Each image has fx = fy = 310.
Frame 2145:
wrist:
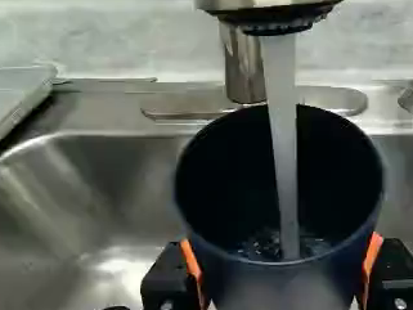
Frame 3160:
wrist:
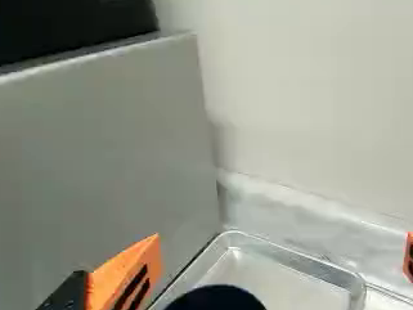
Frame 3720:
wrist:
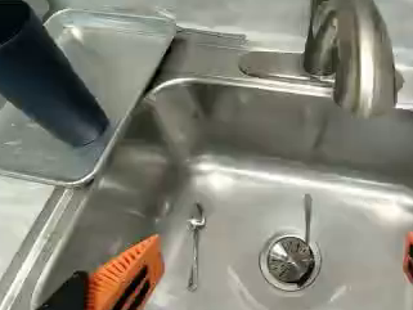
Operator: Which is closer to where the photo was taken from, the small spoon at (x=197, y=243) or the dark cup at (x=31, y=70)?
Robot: dark cup
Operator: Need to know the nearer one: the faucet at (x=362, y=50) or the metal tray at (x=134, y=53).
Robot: faucet
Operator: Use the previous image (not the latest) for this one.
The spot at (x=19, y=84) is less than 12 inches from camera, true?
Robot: Yes
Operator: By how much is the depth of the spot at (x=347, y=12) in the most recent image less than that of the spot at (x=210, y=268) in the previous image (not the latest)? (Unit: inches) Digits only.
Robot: 9.0
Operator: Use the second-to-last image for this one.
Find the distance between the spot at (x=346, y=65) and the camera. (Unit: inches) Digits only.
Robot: 13.0
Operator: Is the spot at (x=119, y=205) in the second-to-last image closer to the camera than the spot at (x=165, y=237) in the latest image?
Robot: Yes
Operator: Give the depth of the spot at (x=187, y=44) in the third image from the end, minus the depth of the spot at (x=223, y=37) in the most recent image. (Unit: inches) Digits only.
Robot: -5.5
